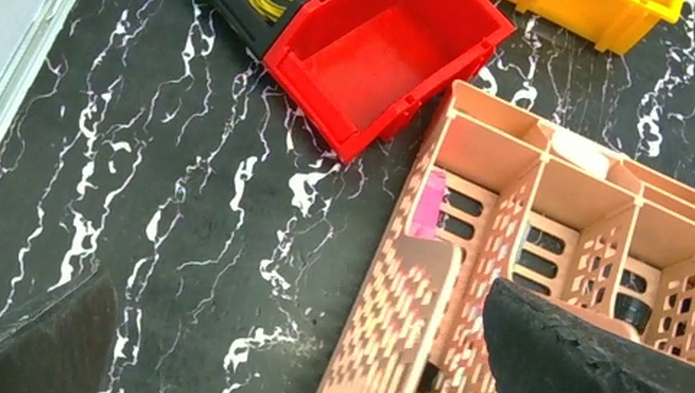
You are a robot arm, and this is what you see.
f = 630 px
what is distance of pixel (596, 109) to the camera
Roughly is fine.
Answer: Approx. 63cm
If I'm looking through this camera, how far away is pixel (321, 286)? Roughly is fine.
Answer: Approx. 52cm
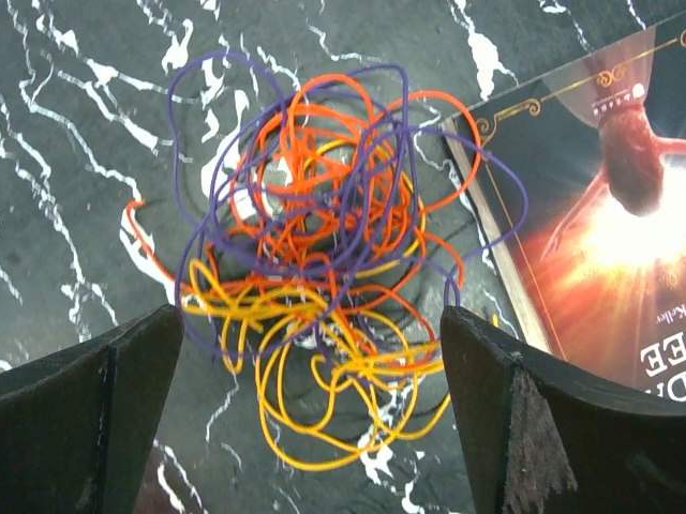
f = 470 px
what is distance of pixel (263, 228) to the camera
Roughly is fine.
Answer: Approx. 21cm
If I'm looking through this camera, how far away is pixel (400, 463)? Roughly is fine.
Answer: Approx. 23cm
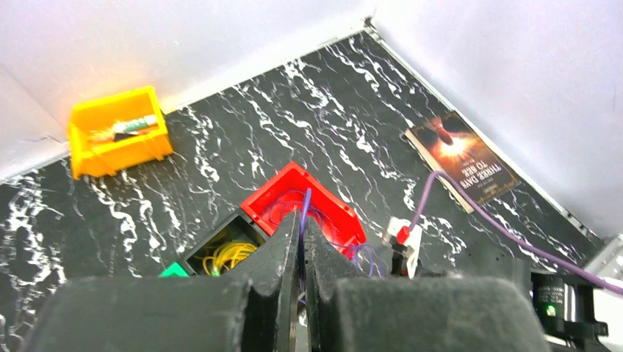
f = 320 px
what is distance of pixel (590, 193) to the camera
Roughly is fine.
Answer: Approx. 61cm
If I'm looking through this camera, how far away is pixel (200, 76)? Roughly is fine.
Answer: Approx. 68cm
